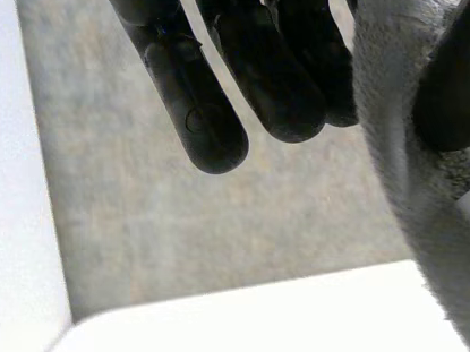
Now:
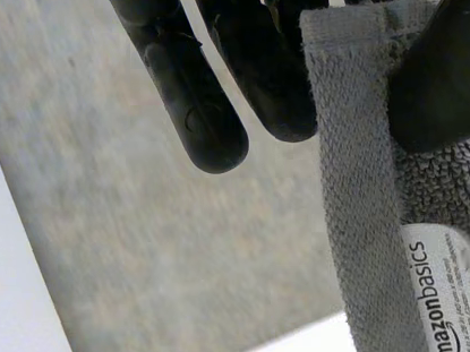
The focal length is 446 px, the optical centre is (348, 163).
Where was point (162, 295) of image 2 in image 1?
[152, 221]
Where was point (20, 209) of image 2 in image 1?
[37, 110]
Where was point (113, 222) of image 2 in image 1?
[121, 142]
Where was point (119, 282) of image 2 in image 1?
[115, 199]
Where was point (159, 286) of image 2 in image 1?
[151, 212]
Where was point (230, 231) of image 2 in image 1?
[228, 176]
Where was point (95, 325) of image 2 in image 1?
[85, 233]
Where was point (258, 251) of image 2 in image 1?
[250, 202]
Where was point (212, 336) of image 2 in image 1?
[190, 269]
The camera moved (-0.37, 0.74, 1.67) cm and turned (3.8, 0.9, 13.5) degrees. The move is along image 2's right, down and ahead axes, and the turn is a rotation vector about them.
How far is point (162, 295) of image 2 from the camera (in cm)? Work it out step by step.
Match in image 1: (152, 221)
Lens distortion: small
Without the rotation = (152, 221) rotated by (-3.8, -0.9, -13.5) degrees = (164, 298)
Parallax in y = 298 − 295 = 3 px, too small to triangulate
Estimated depth ≈ 62.2 cm
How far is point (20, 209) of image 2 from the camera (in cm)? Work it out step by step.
Match in image 1: (37, 110)
Lens distortion: small
Without the rotation = (37, 110) rotated by (-3.8, -0.9, -13.5) degrees = (26, 215)
Parallax in x = 26 − 20 = 6 px, too small to triangulate
Estimated depth ≈ 58.1 cm
